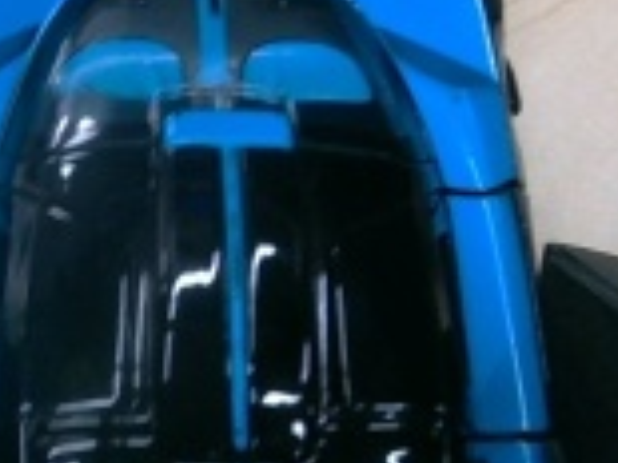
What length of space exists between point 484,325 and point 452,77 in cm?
2.5

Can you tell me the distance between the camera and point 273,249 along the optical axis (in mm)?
78

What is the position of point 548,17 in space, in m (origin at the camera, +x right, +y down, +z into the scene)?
(0.033, -0.031, 0.134)

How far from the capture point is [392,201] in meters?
0.084

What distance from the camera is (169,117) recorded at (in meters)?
0.081

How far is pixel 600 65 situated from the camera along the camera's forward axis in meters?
0.133

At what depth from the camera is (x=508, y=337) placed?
0.085 metres

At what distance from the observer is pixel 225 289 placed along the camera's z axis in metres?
0.075

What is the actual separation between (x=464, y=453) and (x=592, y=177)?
5.7 centimetres

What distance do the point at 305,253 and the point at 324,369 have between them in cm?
1.0

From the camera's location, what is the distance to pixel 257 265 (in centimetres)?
7.7

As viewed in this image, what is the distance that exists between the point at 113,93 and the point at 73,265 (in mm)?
18

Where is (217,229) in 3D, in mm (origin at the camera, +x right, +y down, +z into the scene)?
(-8, 0, 77)

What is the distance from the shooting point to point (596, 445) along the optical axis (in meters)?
0.086

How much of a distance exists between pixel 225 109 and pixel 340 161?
1.2cm

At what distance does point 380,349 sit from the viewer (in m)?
0.079

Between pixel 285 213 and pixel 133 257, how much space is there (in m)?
0.014

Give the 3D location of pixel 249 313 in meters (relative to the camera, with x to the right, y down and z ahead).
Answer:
(-0.005, 0.007, 0.076)
